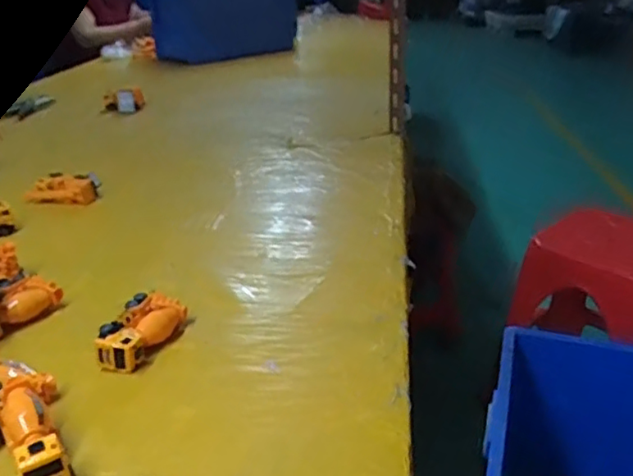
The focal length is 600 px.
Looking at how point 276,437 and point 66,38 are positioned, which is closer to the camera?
point 276,437

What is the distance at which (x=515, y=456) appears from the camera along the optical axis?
0.969 m

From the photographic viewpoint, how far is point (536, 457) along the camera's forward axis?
956 mm

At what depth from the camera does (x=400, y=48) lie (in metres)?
1.258

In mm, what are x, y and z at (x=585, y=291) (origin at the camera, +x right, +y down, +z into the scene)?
(591, 118, 1318)

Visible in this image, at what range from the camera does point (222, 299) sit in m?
0.733

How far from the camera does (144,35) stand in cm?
266.5

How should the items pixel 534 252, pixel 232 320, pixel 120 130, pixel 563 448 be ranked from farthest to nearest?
pixel 120 130, pixel 534 252, pixel 563 448, pixel 232 320

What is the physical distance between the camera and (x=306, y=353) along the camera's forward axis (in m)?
0.612

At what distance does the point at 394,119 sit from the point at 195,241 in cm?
63.3

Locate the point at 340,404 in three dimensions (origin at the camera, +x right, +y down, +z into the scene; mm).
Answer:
(22, 151, 547)

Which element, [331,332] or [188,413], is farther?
[331,332]

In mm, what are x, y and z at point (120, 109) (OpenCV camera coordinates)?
(-543, -355, 1659)

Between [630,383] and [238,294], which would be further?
[630,383]

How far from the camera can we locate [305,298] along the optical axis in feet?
2.327

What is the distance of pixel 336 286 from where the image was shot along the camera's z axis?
727 millimetres

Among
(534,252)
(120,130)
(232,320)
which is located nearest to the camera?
(232,320)

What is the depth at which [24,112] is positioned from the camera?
1646mm

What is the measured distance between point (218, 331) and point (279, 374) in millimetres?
114

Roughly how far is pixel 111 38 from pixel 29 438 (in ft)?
8.095

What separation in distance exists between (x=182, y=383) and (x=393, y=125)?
0.915m

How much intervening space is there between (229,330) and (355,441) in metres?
0.221

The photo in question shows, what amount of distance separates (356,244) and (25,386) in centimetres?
42.6
